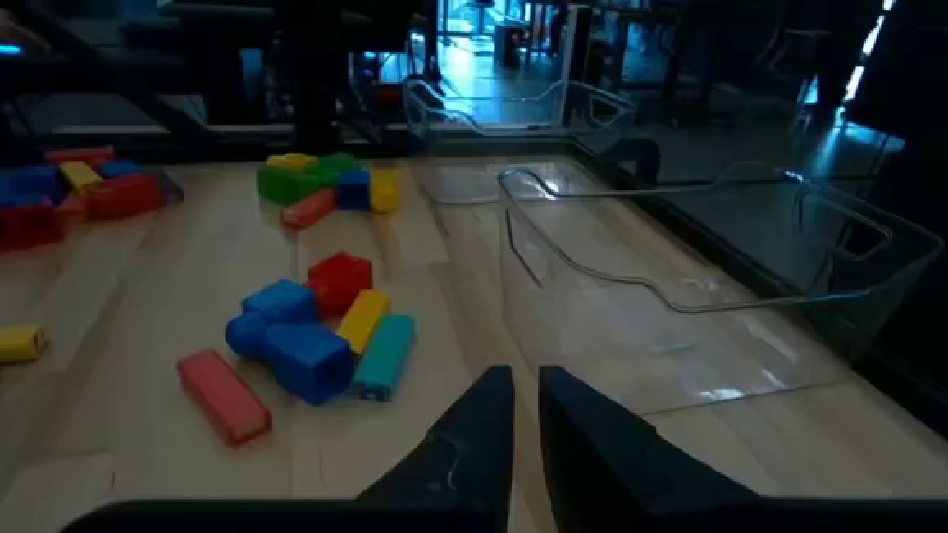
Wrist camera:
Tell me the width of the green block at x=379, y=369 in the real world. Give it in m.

Probably around 0.026 meters.

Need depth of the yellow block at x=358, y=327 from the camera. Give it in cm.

Depth: 36.5 centimeters.

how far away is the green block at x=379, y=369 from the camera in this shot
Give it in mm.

The depth is 331 millimeters.

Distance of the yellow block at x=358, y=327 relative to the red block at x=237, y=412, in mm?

Looks like 99 millimeters.

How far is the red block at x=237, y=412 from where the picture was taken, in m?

0.292 meters or so.

